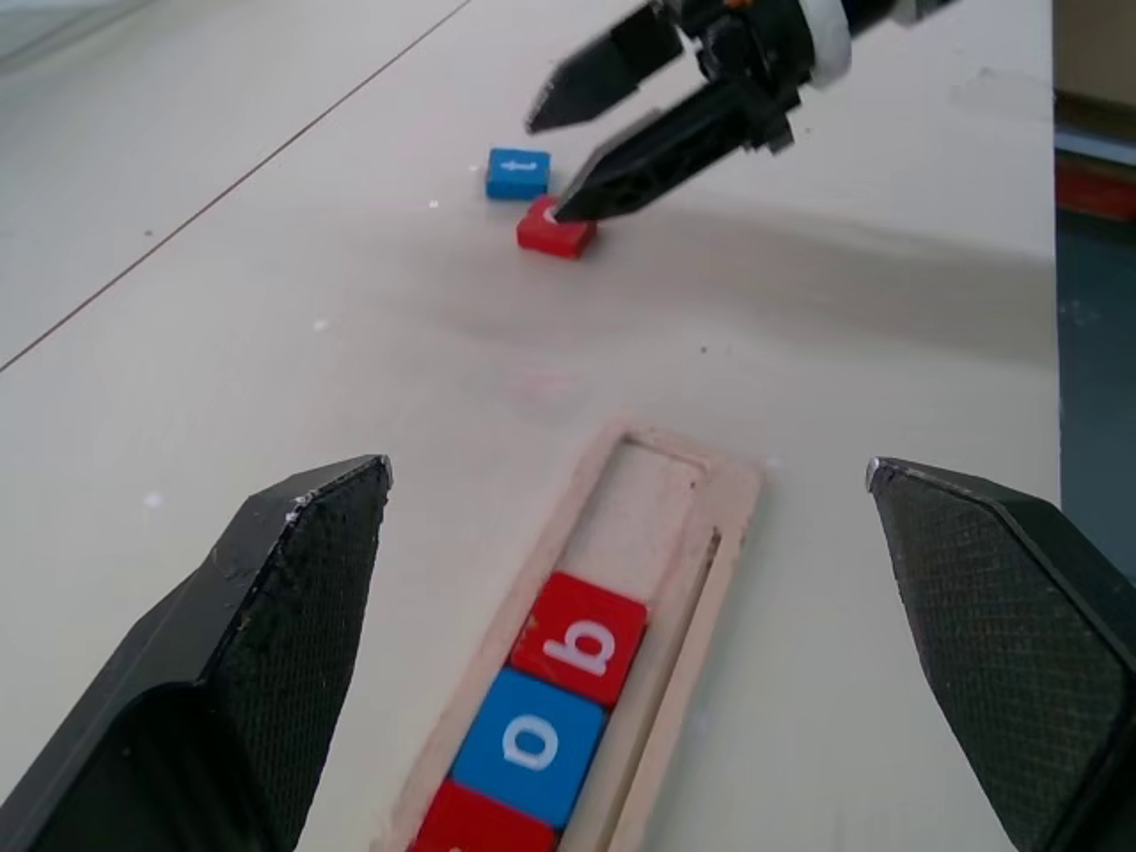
Q: Ignore everything else; how wide is the blue block (mm)?
A: 30
Q: For this image, determine the depth of the blue block. [mm]
A: 337
